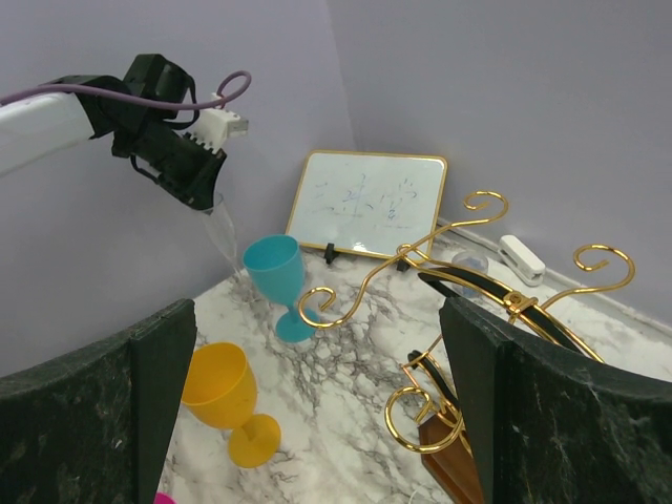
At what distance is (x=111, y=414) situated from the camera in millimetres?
91

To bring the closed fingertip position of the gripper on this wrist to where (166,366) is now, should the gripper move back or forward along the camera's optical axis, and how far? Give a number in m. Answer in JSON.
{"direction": "back", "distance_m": 0.029}

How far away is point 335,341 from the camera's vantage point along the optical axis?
2.203 ft

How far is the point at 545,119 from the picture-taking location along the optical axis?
1.912ft

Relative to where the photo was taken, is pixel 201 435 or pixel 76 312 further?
pixel 76 312

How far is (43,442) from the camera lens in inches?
2.74

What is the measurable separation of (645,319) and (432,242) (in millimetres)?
364

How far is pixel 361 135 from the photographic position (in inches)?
36.87

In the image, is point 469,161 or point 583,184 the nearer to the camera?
point 583,184

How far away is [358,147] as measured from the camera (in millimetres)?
970

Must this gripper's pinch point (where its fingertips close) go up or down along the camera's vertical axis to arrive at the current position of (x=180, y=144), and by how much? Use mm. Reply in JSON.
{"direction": "up", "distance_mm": 167}

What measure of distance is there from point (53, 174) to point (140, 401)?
661 millimetres

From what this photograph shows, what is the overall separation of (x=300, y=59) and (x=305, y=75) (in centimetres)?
3.0

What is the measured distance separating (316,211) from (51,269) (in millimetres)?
473

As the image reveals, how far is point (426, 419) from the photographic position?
0.545 meters

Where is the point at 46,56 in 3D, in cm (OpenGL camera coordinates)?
(-39.5, 26.8, -55.4)

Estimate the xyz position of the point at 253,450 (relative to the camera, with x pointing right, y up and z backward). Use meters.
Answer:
(-0.113, -0.264, -0.551)

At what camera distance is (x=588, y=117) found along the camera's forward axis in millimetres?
536

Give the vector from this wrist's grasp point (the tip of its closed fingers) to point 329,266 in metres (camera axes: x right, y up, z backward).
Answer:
(-0.010, -0.006, -0.667)

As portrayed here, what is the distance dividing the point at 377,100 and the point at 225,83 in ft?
1.001

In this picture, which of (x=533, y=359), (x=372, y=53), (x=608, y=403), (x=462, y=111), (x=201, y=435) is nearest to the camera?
(x=608, y=403)

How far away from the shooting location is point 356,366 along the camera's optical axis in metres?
0.627

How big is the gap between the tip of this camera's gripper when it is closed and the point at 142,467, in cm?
7.2

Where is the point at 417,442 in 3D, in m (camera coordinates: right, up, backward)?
(0.101, -0.240, -0.524)

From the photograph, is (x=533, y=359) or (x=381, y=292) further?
(x=381, y=292)

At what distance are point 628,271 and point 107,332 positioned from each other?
888 millimetres

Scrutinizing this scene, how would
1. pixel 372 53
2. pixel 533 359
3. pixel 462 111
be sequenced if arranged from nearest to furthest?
1. pixel 533 359
2. pixel 462 111
3. pixel 372 53
